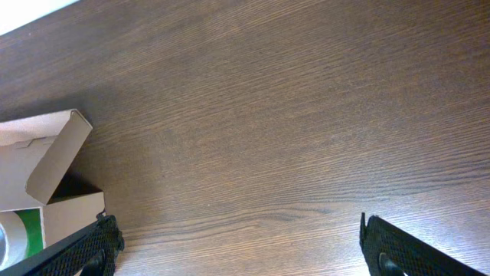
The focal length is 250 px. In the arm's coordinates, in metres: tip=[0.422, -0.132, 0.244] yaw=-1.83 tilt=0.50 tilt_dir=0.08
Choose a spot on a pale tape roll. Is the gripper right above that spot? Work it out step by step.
Pale tape roll: pixel (12, 228)
Going straight down, the gripper lands at: (277, 170)
Gap right in the picture ≈ -0.364 m
Gap up in the picture ≈ -0.084 m
Picture right, in the arm's axes = (cos(yaw), sin(yaw)) = (cos(-1.83), sin(-1.83)) = (-0.256, -0.967)
Picture up, in the arm's axes = (-sin(yaw), cos(yaw)) = (0.967, -0.256)
Move = gap right * picture right + gap up * picture up = -0.364 * (-0.256, -0.967) + (-0.084) * (0.967, -0.256) = (0.012, 0.373) m
Goal = tip + move = (0.422, -0.132) + (0.012, 0.373) = (0.434, 0.241) m
Distance to move = sqrt(0.012^2 + 0.373^2) = 0.373 m
Lined up (within 0.02 m)? 0.373 >= 0.02, so no
